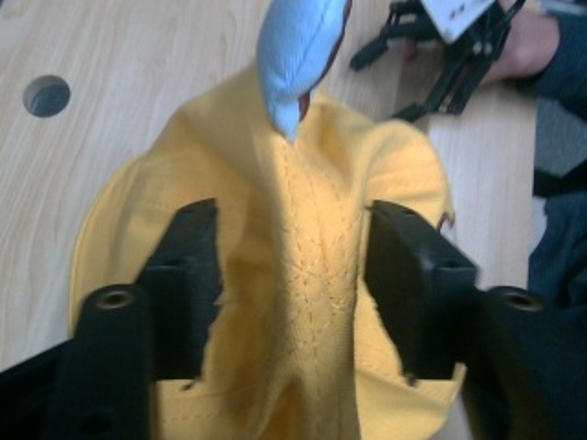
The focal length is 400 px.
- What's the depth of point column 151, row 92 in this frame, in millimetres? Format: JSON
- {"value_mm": 415}
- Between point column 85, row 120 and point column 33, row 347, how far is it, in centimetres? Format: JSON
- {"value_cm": 23.1}
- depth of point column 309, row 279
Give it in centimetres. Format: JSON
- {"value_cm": 8.9}
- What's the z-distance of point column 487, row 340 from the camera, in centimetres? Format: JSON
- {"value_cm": 7.1}
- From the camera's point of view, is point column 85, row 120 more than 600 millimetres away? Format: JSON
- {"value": false}
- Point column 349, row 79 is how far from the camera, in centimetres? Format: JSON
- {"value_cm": 43.9}
